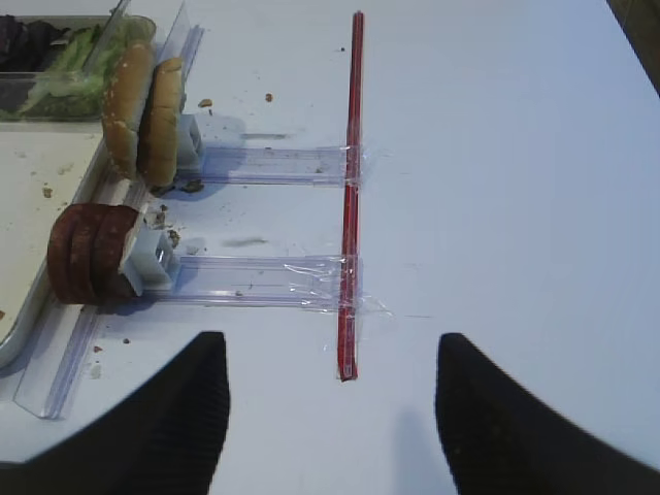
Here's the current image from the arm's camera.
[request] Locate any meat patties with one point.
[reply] (x=91, y=255)
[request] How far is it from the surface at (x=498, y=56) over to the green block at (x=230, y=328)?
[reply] The camera can't see the green block from here.
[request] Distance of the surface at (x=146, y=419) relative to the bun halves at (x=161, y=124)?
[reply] 27.6 centimeters
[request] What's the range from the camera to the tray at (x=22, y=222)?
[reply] 37.3 centimeters
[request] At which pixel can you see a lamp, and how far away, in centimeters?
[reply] This image doesn't seem to have a lamp in it.
